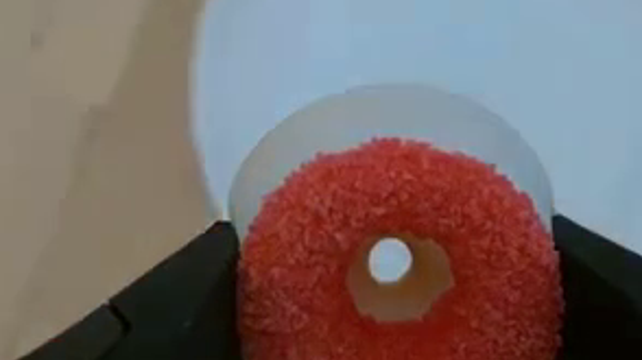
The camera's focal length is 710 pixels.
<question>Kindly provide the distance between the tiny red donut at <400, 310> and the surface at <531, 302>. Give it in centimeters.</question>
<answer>Roughly 1.6 centimeters.</answer>
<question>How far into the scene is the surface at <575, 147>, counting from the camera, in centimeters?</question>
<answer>Estimated at 28.2 centimeters.</answer>
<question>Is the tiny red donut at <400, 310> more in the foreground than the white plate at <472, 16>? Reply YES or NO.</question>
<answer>YES</answer>
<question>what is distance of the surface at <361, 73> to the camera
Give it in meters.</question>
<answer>The depth is 0.280 meters.</answer>
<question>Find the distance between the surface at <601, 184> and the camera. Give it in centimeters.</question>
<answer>It's 28.2 centimeters away.</answer>
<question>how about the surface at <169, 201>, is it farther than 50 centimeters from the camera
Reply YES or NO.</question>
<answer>NO</answer>
